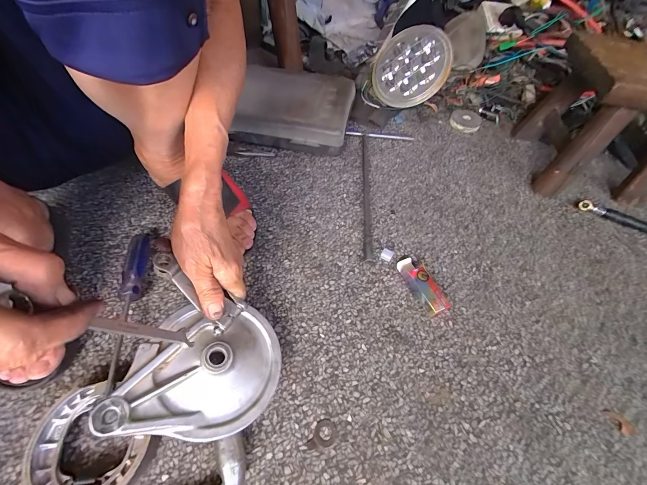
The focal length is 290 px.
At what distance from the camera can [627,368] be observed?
38.2 cm

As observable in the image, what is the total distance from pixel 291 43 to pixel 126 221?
49.6 cm

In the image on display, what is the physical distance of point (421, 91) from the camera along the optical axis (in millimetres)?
612

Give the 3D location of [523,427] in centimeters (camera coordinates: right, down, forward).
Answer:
(22.3, 20.7, 32.9)

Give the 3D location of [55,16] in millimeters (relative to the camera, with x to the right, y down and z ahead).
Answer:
(-154, -130, 169)

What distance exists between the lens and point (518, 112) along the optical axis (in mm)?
664

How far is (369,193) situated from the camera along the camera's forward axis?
50.5 cm

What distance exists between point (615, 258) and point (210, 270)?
62.0 centimetres

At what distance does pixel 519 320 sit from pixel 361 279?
220 mm

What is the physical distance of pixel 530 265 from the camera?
454 mm

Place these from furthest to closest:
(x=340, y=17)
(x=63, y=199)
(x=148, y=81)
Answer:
(x=340, y=17)
(x=63, y=199)
(x=148, y=81)

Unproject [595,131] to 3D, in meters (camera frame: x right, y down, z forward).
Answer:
(0.444, -0.180, 0.480)

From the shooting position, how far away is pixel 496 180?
0.556 metres

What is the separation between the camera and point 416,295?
1.318 ft

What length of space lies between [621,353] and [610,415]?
0.308 feet

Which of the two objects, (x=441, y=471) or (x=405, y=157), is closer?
(x=441, y=471)

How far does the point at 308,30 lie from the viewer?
766mm

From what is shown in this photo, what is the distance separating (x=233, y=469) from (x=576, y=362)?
1.403 ft

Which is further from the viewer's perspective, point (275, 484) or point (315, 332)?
point (315, 332)

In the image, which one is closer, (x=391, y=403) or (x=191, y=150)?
(x=191, y=150)

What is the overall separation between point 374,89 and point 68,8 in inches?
22.94

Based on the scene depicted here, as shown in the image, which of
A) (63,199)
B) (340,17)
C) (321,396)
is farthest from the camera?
(340,17)

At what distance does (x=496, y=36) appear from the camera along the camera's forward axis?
26.63 inches
